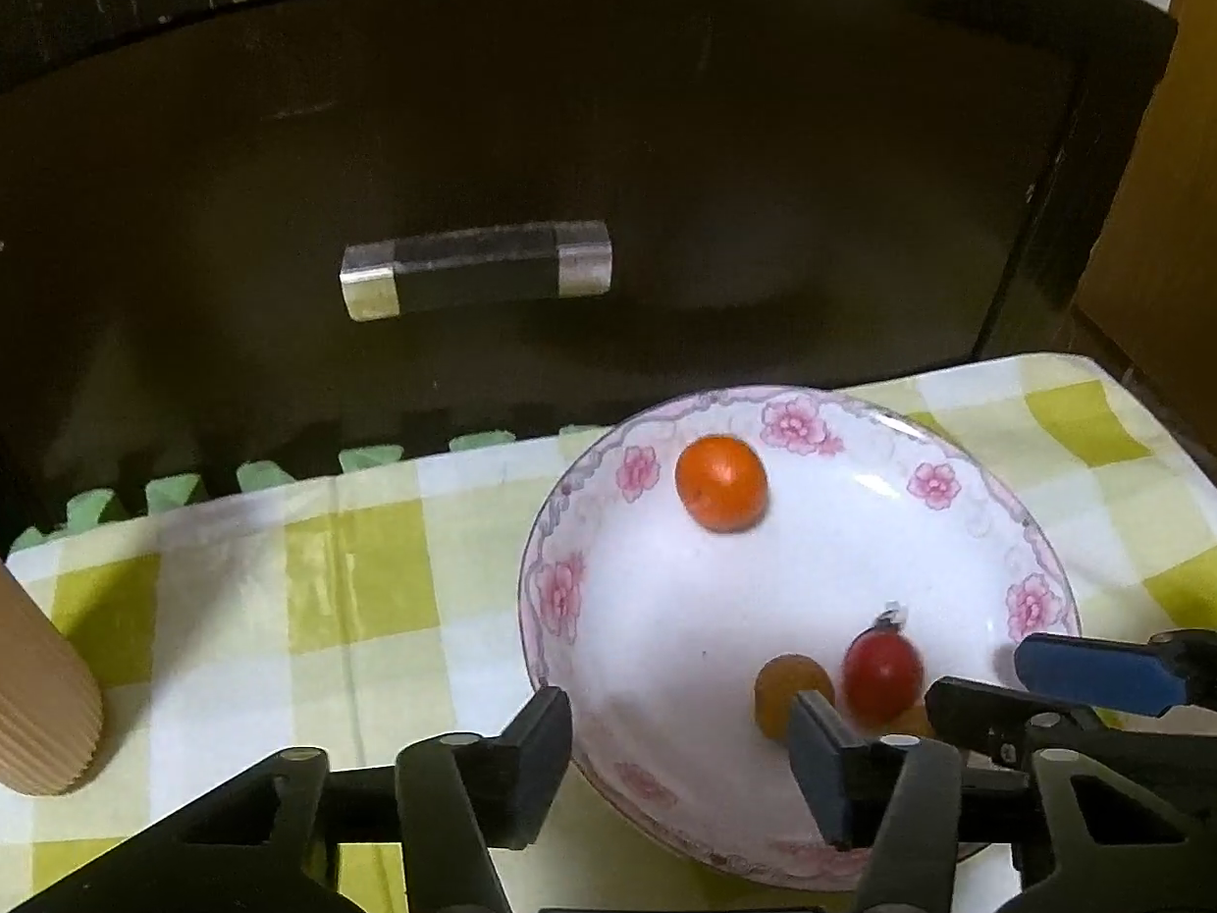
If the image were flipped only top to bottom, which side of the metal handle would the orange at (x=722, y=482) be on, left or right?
Right
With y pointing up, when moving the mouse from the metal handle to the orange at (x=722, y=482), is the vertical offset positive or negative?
Negative
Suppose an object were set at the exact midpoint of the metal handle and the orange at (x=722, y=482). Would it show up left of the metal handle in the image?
No
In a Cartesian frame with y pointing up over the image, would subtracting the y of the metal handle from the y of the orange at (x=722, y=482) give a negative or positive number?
Negative
